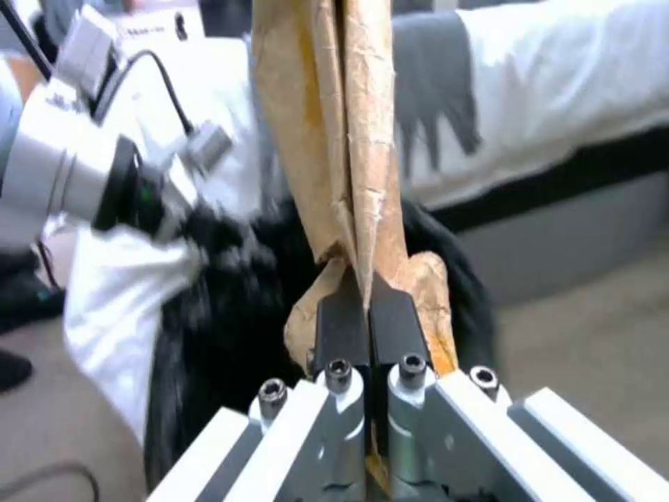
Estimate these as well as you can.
Operator: I want to know how far the spot at x=462, y=114 is from the camera. Measure in metres. Tell me briefly.
Robot: Close to 0.680 metres.
Operator: So how far away from us is the spot at x=618, y=309 in this picture? Measure in metres. Tell me briefly.
Robot: Estimated at 0.843 metres.
Operator: how far is it the spot at x=159, y=150 to the spot at x=488, y=90
Measure in metres. Tell me briefly.
Robot: About 0.620 metres.
Operator: Compared with the spot at x=488, y=90, is the spot at x=39, y=306 closer to the camera?
Robot: no
Operator: Along the viewing direction, how far away is the spot at x=143, y=97? Measure in metres. Tell me briefly.
Robot: 0.550 metres, roughly.
